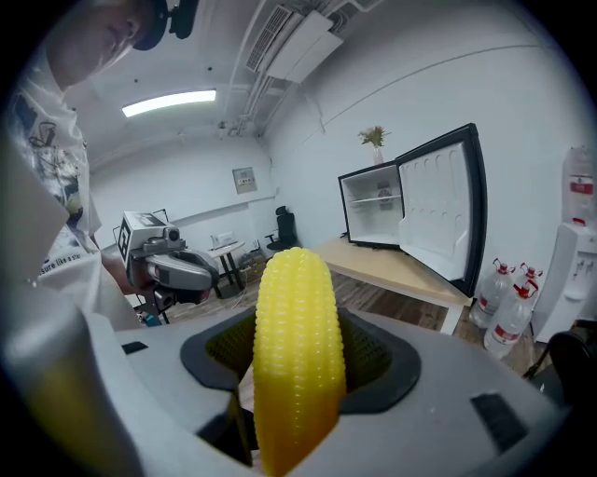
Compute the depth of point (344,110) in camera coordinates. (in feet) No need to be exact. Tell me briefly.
Roughly 4 feet from the viewpoint.

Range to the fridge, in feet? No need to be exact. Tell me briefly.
Somewhere near 3 feet.

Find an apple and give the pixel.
I don't see the apple anywhere in the frame.

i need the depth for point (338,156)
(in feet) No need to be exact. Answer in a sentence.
That's 5 feet.

